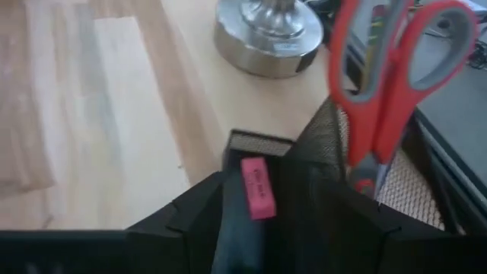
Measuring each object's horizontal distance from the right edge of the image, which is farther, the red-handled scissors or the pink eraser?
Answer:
the pink eraser
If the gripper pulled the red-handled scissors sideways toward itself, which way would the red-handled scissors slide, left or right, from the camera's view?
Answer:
left
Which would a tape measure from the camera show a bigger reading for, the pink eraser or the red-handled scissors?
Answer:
the pink eraser
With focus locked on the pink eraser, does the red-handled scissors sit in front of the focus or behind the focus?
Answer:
in front of the focus
